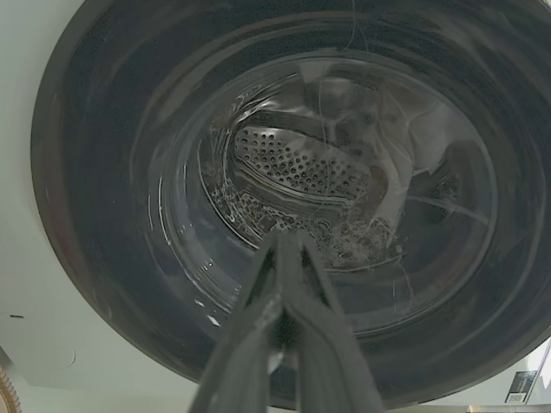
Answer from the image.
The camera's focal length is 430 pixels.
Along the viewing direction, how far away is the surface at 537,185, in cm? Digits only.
31
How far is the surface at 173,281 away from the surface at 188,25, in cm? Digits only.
25
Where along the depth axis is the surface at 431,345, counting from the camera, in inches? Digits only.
17
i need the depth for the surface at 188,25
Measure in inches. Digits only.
11
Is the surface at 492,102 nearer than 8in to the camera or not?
no
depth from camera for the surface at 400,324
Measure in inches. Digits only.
17
